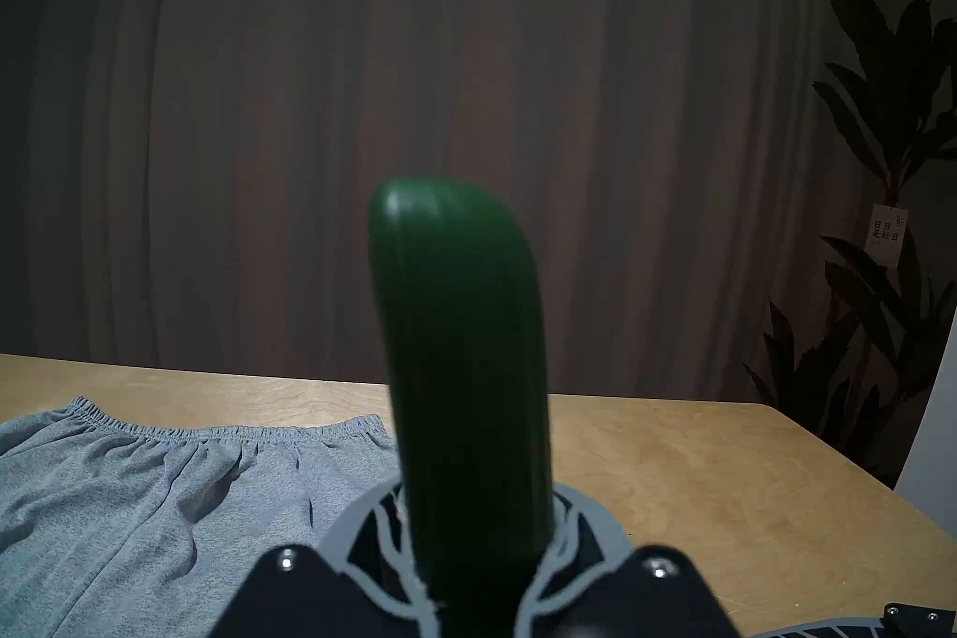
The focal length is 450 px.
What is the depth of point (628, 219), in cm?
105.9
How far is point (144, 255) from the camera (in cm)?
97.4
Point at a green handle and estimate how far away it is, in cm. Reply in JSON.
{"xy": [450, 259], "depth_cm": 7.0}
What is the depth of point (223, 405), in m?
0.395
